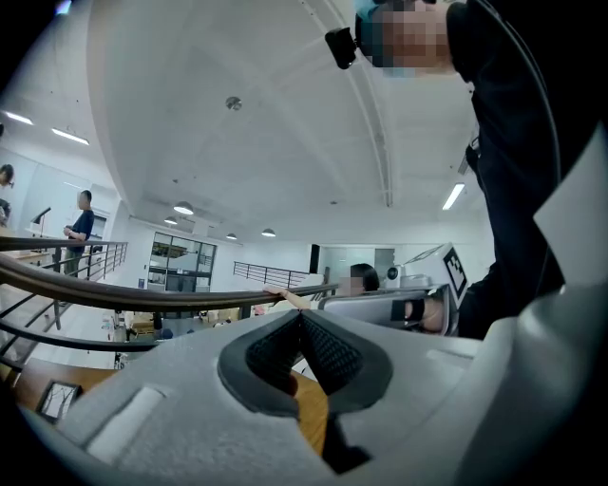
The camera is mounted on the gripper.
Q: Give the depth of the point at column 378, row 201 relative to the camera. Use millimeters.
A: 4588
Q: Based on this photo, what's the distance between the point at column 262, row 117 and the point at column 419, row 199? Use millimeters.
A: 4809
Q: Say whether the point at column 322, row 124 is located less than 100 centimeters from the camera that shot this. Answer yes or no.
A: no
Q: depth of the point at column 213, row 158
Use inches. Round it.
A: 124
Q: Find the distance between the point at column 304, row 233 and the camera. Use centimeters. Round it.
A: 616
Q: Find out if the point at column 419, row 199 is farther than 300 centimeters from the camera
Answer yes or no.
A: yes
